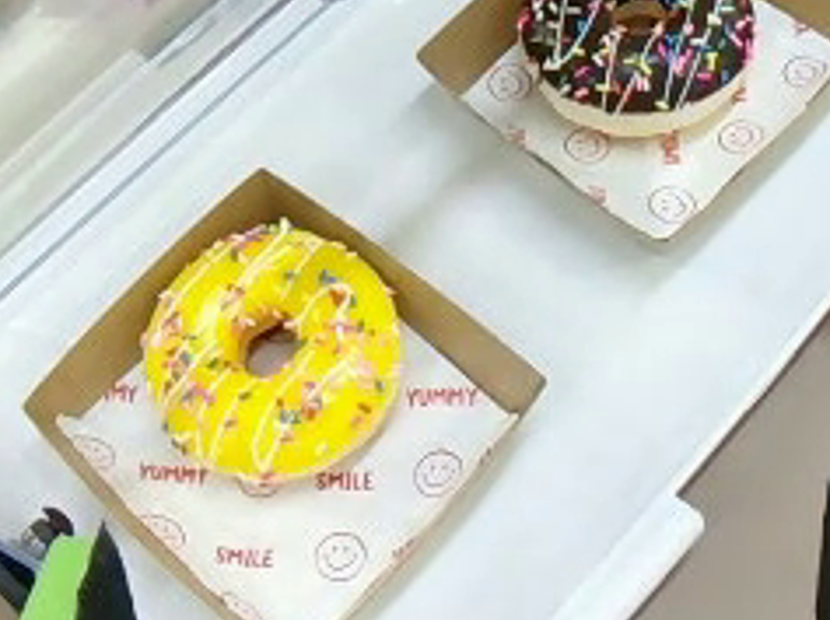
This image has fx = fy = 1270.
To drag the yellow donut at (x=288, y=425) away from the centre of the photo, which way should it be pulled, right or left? left
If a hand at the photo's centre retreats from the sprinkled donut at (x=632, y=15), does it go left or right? left
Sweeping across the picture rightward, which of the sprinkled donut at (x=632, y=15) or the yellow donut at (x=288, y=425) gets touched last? the sprinkled donut
